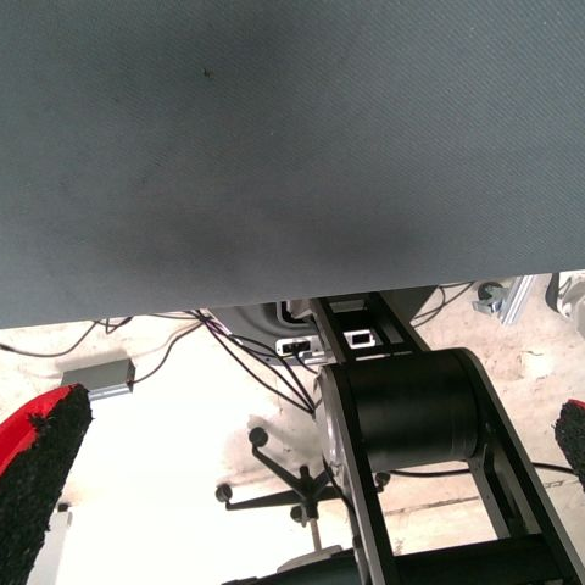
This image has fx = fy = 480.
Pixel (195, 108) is 0.0 inches above the work surface.
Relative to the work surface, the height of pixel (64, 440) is 3.6 inches.
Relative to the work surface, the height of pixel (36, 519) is 4.1 inches.
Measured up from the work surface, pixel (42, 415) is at 3.6 inches.
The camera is 5.8 inches above the work surface.
